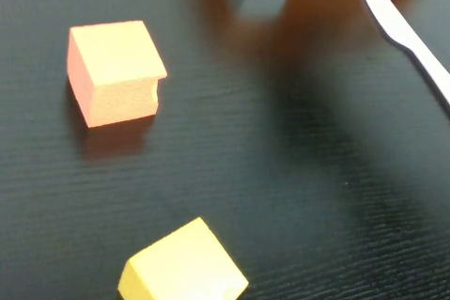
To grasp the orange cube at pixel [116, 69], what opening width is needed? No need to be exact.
about 5 cm
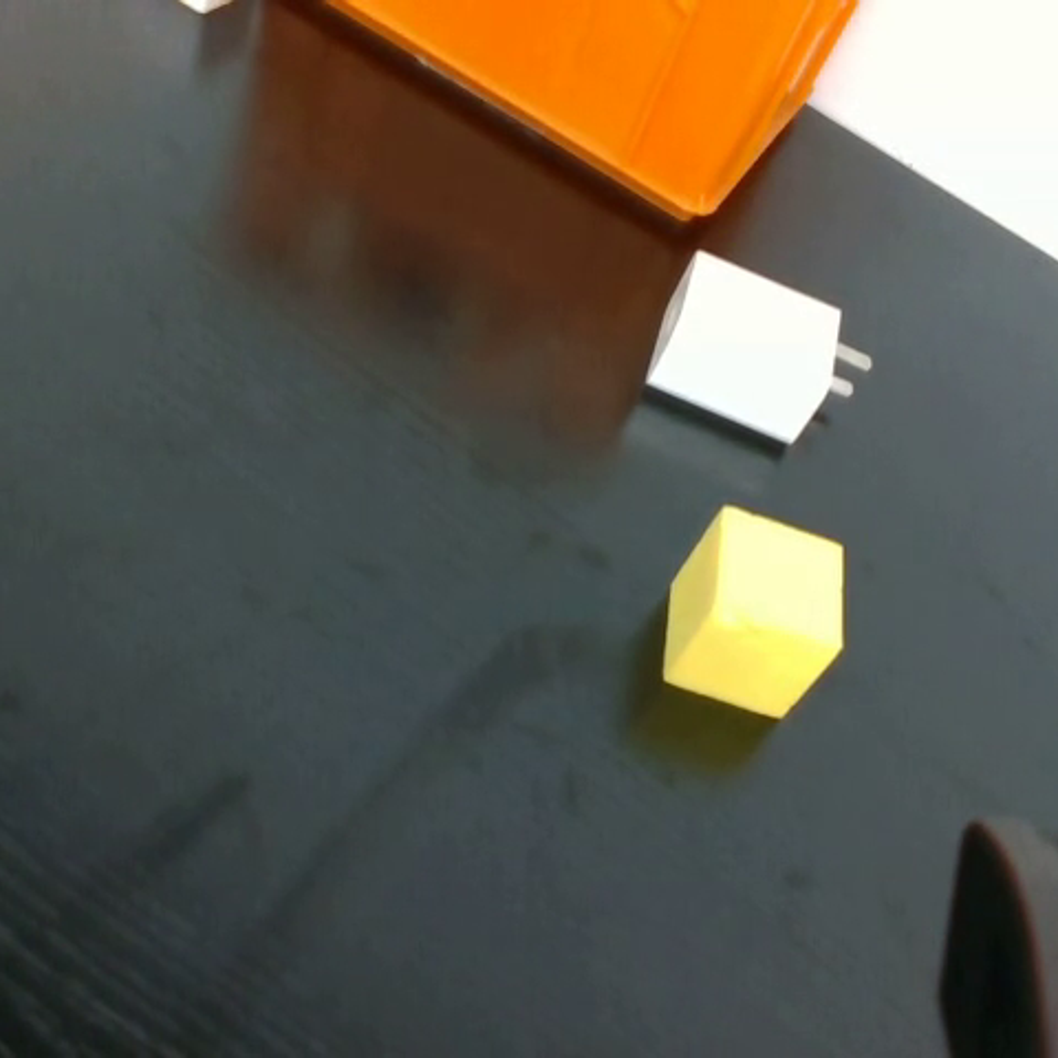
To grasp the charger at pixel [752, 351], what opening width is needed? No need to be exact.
about 5 cm
